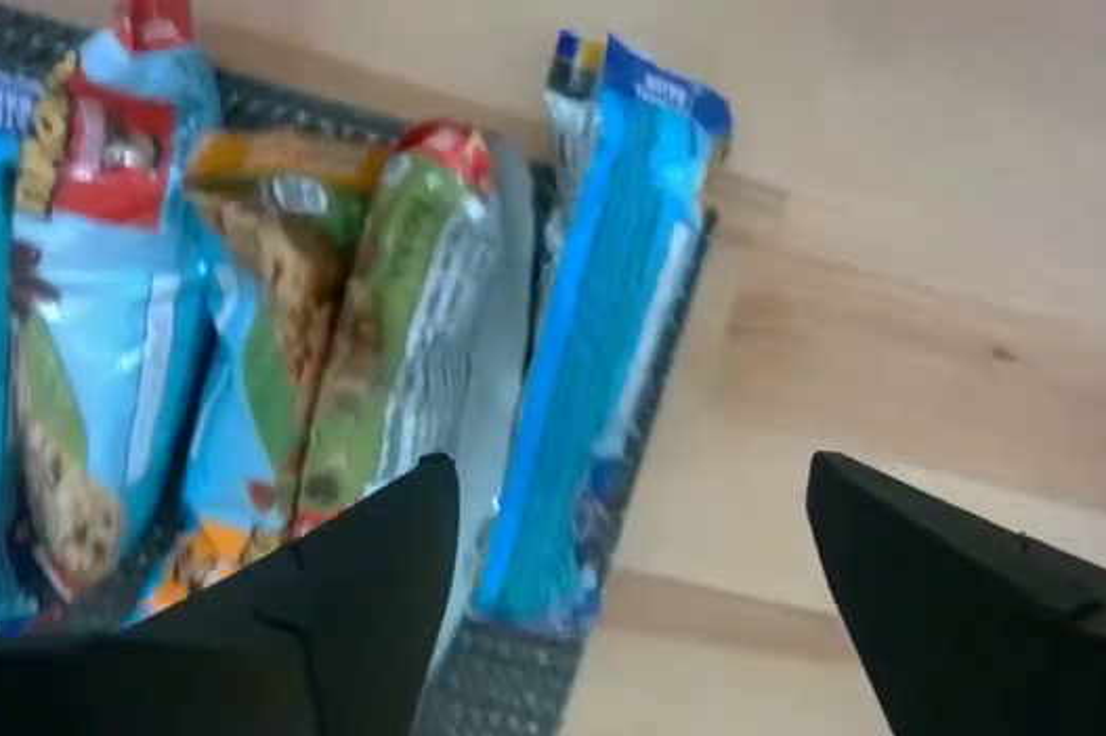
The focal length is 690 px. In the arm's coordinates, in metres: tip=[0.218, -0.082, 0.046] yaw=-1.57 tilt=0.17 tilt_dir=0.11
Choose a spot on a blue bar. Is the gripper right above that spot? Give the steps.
Blue bar: pixel (611, 315)
Spot straight below the gripper: (637, 422)
Gap right in the image: about -0.006 m
Gap up in the image: about 0.023 m
Image right, in the arm's axes = (cos(yaw), sin(yaw)) = (cos(-1.57), sin(-1.57)) = (0.001, -1.000)
Image up, in the arm's axes = (-sin(yaw), cos(yaw)) = (1.000, 0.001)
Move = gap right * image right + gap up * image up = -0.006 * (0.001, -1.000) + 0.023 * (1.000, 0.001) = (0.023, 0.006) m
Target = tip + move = (0.218, -0.082) + (0.023, 0.006) = (0.241, -0.076) m
Length of the move = sqrt(0.023^2 + 0.006^2) = 0.024 m
Lined up (within 0.02 m)? 0.024 >= 0.02, so no
